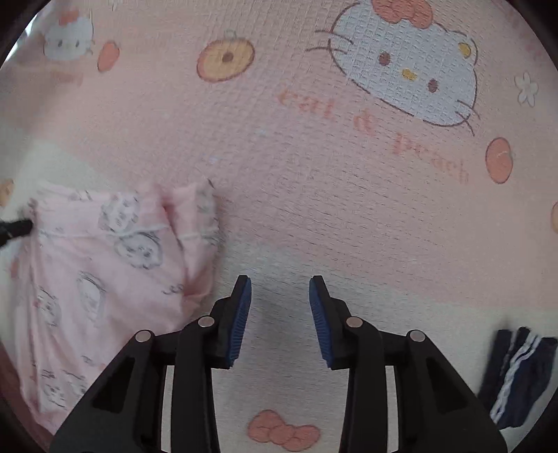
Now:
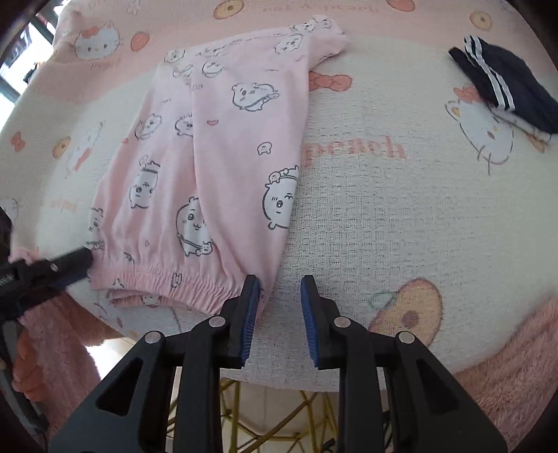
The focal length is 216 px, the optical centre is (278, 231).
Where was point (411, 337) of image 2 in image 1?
on the gripper
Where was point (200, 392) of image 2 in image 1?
on the gripper
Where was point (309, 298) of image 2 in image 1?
on the gripper
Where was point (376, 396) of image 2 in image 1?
on the gripper
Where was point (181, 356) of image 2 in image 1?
on the gripper
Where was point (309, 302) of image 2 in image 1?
on the gripper
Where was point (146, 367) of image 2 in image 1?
on the gripper
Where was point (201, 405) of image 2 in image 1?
on the gripper
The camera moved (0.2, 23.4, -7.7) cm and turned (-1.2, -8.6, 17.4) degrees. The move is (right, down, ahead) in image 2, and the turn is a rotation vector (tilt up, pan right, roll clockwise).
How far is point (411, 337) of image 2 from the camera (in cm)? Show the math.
Match in image 1: it moves with the camera, so can't triangulate
Estimated depth ~ 6.4 cm
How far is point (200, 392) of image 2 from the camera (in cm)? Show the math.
Match in image 1: it moves with the camera, so can't triangulate
Estimated depth ~ 4.6 cm
